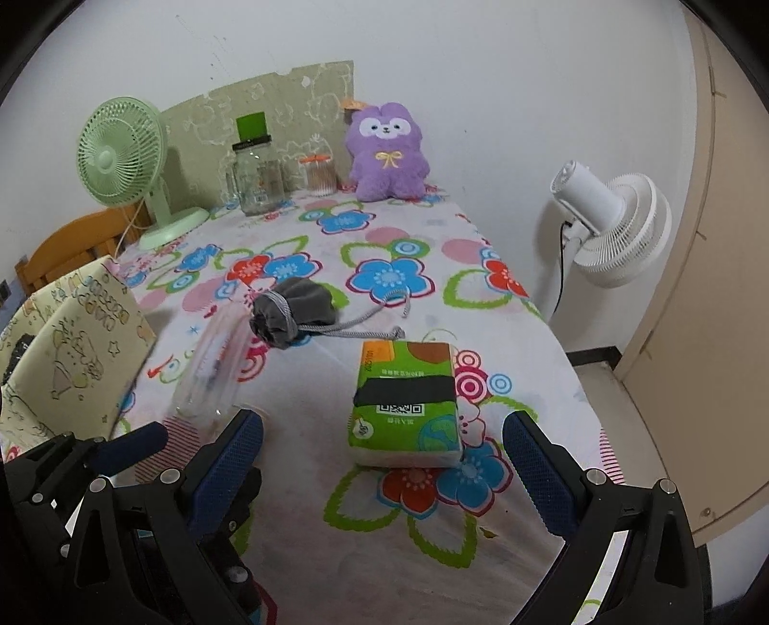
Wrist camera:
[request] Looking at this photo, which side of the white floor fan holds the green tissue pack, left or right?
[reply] Left
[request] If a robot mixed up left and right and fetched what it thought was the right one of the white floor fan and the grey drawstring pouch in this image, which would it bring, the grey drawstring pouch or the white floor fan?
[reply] The grey drawstring pouch
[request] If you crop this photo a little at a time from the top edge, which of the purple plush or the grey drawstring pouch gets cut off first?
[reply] The purple plush
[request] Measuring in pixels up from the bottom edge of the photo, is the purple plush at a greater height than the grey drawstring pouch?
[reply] Yes
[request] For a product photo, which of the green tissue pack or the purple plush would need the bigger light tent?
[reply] The purple plush
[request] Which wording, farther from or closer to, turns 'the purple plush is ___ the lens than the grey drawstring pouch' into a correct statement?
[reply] Farther from
